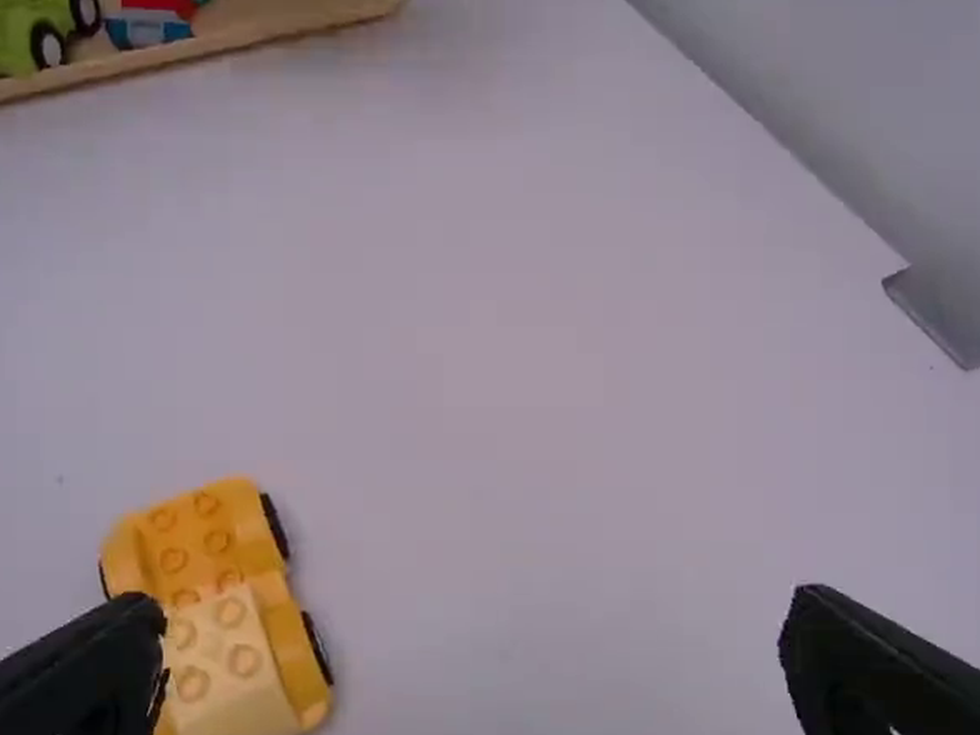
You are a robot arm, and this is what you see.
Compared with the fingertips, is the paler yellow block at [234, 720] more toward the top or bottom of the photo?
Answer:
Bottom
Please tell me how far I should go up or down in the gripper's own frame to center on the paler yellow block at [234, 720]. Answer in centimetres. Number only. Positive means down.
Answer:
10.3
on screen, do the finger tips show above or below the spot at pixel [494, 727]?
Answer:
Above
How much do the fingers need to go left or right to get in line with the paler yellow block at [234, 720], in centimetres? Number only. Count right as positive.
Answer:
-7.3
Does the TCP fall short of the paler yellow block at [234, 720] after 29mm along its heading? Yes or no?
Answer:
Yes
